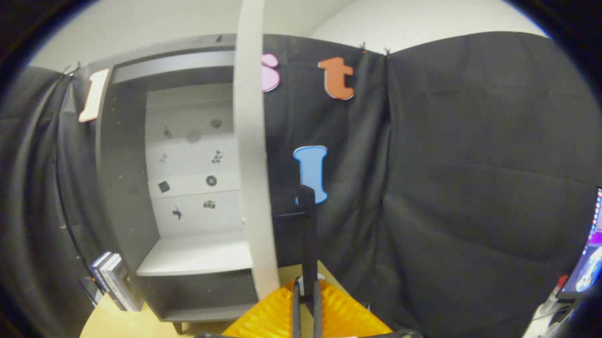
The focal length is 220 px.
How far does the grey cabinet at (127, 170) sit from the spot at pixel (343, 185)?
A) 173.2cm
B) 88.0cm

B

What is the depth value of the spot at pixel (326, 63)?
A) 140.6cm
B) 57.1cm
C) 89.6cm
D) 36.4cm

C

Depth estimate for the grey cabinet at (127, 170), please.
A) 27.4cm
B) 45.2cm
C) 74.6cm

B

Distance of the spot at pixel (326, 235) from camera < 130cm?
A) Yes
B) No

A

